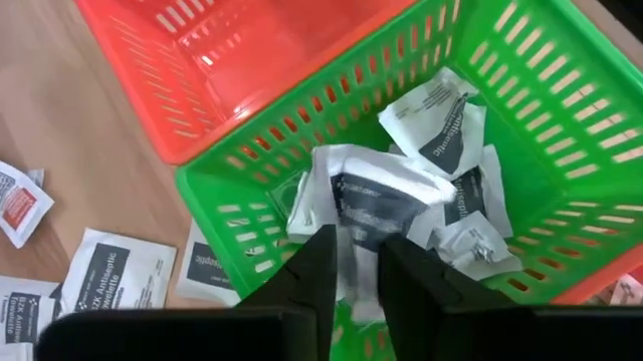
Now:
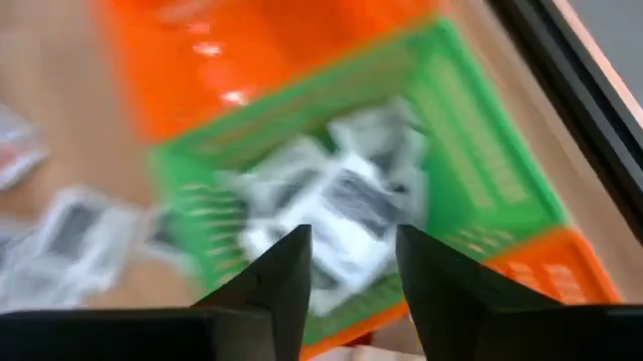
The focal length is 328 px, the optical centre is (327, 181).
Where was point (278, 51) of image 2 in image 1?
[297, 40]
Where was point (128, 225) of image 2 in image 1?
[161, 261]
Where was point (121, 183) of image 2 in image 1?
[147, 215]
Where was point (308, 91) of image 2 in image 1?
[348, 71]
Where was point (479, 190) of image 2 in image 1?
[572, 158]
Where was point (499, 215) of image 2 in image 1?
[608, 185]
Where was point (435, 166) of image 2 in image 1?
[506, 140]
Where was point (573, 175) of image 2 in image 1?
out of view
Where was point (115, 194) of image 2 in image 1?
[142, 228]
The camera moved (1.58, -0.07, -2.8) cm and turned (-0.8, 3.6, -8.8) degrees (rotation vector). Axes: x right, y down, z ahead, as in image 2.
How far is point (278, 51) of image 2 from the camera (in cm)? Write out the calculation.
Same point in image 1: (297, 40)
Lens distortion: small
Without the rotation = (297, 40) rotated by (0.8, -3.6, 8.8) degrees = (299, 29)
Disparity in y = 29 - 51 = -22 px
Pixels from centre = 29 - 181 = -152 px
Depth = (focal length * move down - pixels from centre * move ahead) / disparity = (328 * (-0.07) - (-152) * (-2.8)) / (-22) = (-22.96 - 425.6) / (-22) = -448.56 / (-22) = 20.4 cm
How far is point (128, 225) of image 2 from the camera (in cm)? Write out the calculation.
Same point in image 1: (161, 261)
Lens distortion: small
Without the rotation = (161, 261) rotated by (0.8, -3.6, 8.8) degrees = (124, 230)
Disparity in y = 230 - 225 = 5 px, too small to triangulate
Depth by eye: about 20.0 cm
